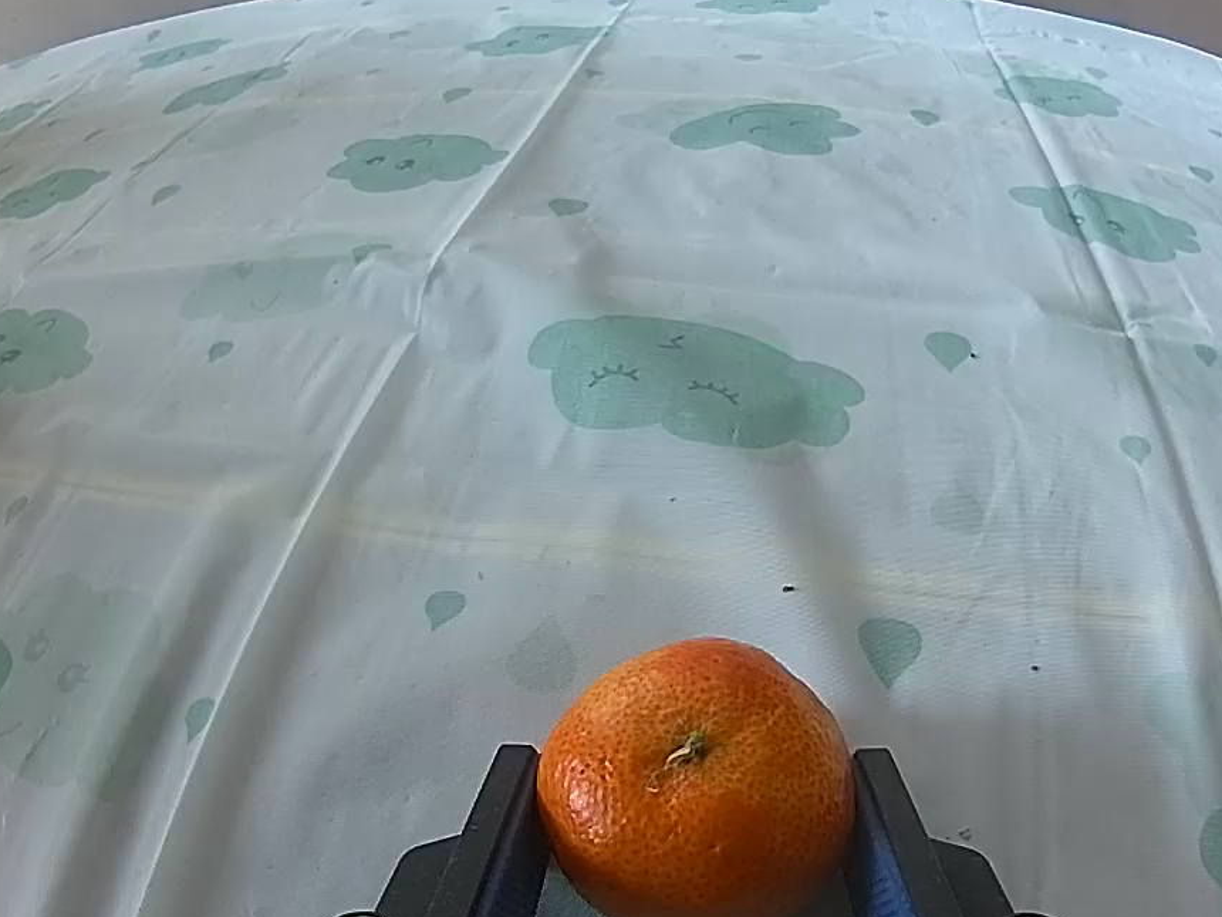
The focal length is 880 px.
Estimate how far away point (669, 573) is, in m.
0.155
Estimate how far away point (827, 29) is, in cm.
35.9
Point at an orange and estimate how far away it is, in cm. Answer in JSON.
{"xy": [696, 772], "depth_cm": 9.8}
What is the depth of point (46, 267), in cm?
23.7
